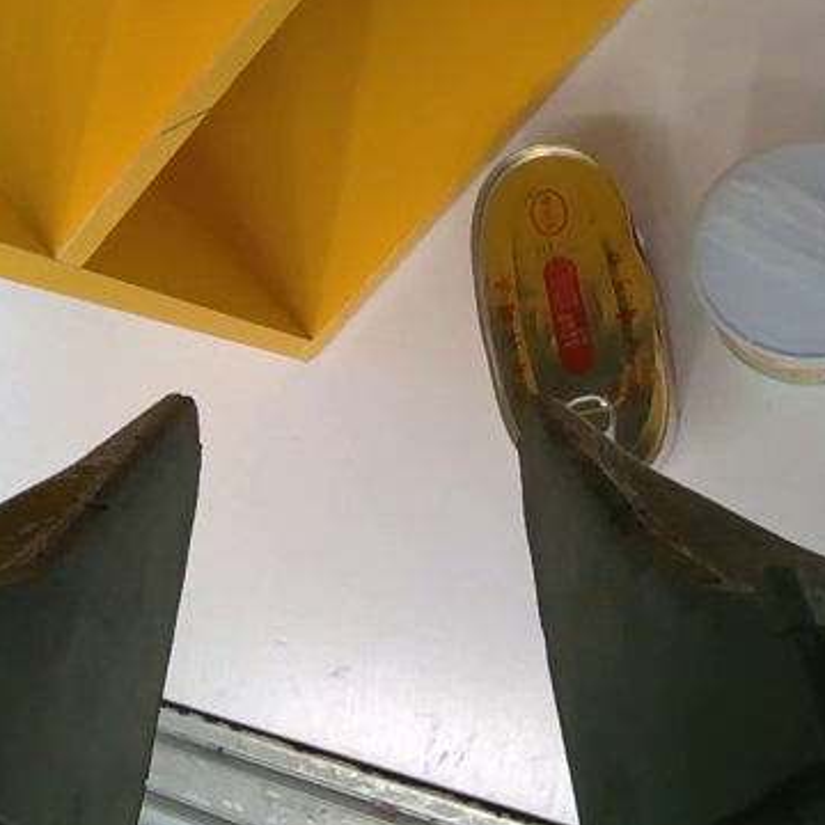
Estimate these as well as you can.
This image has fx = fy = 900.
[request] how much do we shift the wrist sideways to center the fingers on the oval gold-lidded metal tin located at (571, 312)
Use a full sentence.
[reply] The left/right gap between the gripper fingers and the oval gold-lidded metal tin measures 8.7 cm right.
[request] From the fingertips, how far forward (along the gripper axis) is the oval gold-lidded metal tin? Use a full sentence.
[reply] Looking down the gripper's axis, the fingertips are behind the oval gold-lidded metal tin by 14.9 cm.
